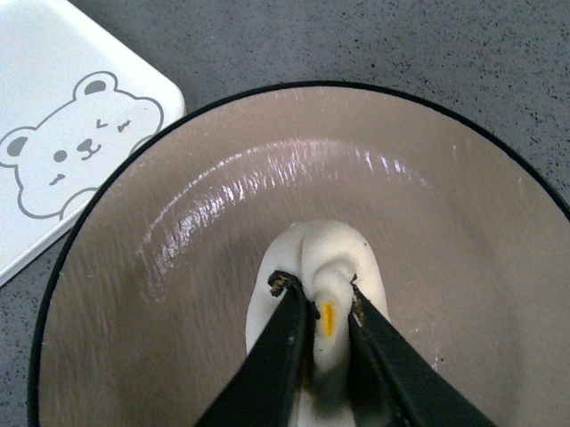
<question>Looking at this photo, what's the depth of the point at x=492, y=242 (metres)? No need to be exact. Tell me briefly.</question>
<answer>The point at x=492, y=242 sits 0.15 m from the camera.</answer>
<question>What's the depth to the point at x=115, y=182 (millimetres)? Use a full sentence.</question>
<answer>In camera coordinates, the point at x=115, y=182 has a depth of 165 mm.</answer>
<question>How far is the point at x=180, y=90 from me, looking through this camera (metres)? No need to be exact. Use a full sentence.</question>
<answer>In camera coordinates, the point at x=180, y=90 has a depth of 0.26 m.</answer>
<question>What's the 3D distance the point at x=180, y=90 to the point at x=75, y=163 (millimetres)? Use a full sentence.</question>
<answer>The vector from the point at x=180, y=90 to the point at x=75, y=163 has a length of 88 mm.</answer>
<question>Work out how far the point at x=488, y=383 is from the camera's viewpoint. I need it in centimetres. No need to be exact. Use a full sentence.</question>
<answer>Seen from the camera, the point at x=488, y=383 lies at a depth of 13 cm.</answer>
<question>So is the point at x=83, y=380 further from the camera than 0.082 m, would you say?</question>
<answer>Yes.</answer>
